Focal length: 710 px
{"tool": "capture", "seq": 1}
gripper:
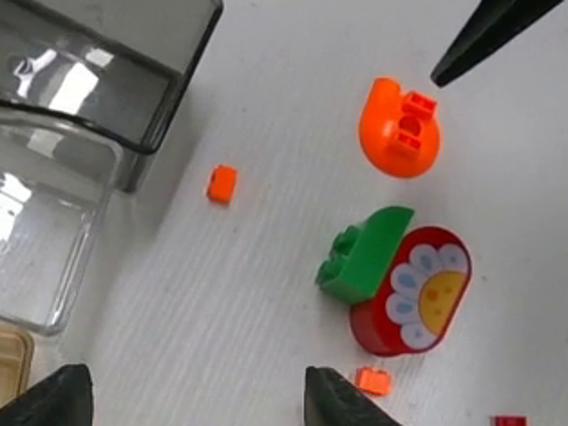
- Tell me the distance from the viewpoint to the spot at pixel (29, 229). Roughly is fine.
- The spot at pixel (29, 229) sits 32 cm from the camera.
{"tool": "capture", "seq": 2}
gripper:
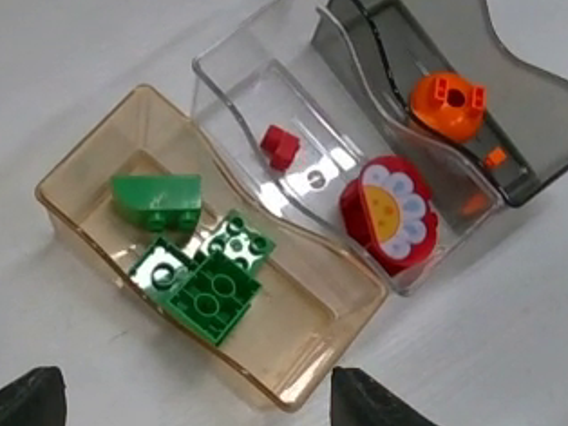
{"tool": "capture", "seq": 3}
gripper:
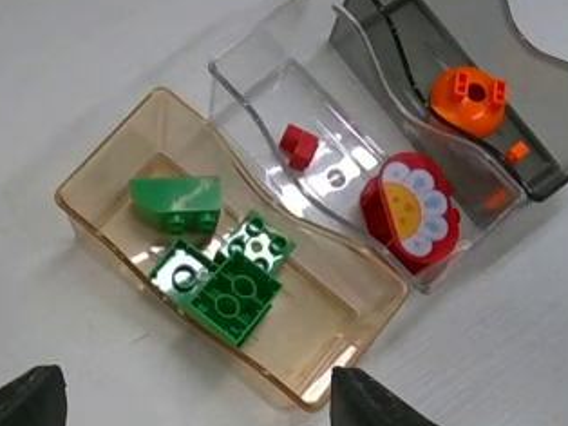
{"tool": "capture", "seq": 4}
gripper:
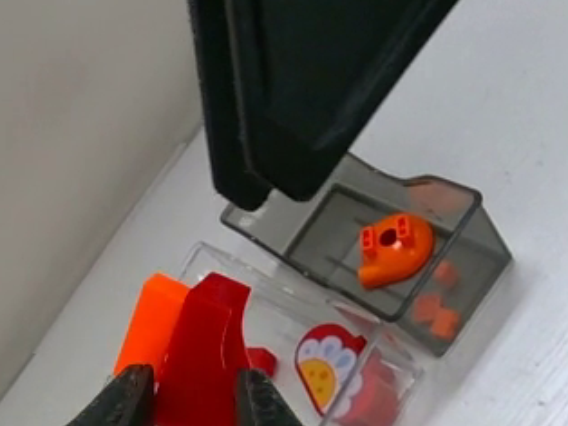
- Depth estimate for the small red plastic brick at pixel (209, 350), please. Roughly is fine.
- The estimated depth of the small red plastic brick at pixel (209, 350) from the camera is 14 cm.
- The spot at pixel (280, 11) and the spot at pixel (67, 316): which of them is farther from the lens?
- Of the spot at pixel (280, 11) and the spot at pixel (67, 316), the one sitting further away is the spot at pixel (67, 316).
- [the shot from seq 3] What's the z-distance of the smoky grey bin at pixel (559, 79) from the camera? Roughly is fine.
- Relative to the camera, the smoky grey bin at pixel (559, 79) sits at a depth of 43 cm.
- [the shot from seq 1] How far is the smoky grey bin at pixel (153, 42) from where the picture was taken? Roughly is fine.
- The camera sees the smoky grey bin at pixel (153, 42) at a depth of 35 cm.
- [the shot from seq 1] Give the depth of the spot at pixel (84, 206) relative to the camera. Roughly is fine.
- The camera's distance to the spot at pixel (84, 206) comes out to 33 cm.
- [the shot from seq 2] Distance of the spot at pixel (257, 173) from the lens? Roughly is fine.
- From the lens, the spot at pixel (257, 173) is about 42 cm away.
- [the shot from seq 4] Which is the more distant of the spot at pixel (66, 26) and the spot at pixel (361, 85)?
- Of the two, the spot at pixel (66, 26) and the spot at pixel (361, 85), the farther is the spot at pixel (66, 26).
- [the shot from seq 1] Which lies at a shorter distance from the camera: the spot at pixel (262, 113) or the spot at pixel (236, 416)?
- Between the spot at pixel (262, 113) and the spot at pixel (236, 416), the lens is nearest to the spot at pixel (236, 416).
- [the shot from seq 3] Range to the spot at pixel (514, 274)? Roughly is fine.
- The spot at pixel (514, 274) has a depth from the camera of 43 cm.
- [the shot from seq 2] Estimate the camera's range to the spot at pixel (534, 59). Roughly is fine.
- The range from the camera to the spot at pixel (534, 59) is 50 cm.
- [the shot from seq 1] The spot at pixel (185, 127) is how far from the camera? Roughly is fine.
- From the lens, the spot at pixel (185, 127) is about 36 cm away.
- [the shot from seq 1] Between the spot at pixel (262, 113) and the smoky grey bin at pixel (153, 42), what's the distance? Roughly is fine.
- Measured point to point, the spot at pixel (262, 113) and the smoky grey bin at pixel (153, 42) are 7 cm apart.
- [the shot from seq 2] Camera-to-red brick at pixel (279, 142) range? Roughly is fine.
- The range from the camera to the red brick at pixel (279, 142) is 42 cm.
